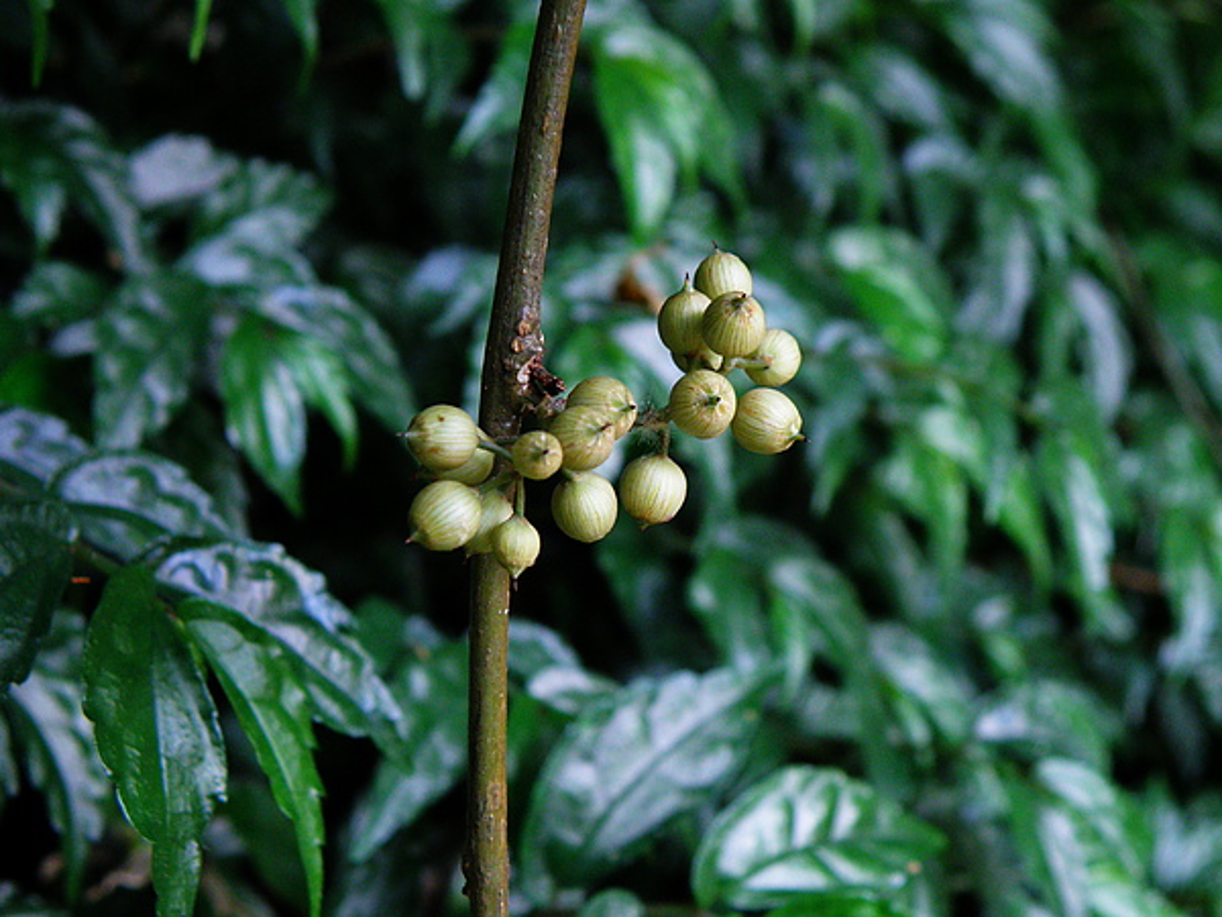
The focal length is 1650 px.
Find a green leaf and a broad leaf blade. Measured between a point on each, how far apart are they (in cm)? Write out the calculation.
Green leaf: pixel (807, 842), depth ≈ 35.0 cm
Broad leaf blade: pixel (636, 771), depth ≈ 34.3 cm
Gap in the image plane ≈ 4.0 cm
Depth gap = 35.0 - 34.3 = 0.7 cm
Distance = √(gap in the image plane² + depth gap²) = √(4.0² + 0.7²) = 4.1 cm
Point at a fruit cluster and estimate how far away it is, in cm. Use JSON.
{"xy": [603, 420], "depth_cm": 21.8}
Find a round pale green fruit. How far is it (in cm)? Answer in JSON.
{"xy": [766, 422], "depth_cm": 23.1}
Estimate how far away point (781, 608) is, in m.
0.470
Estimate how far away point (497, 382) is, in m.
0.222
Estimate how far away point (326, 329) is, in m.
0.381
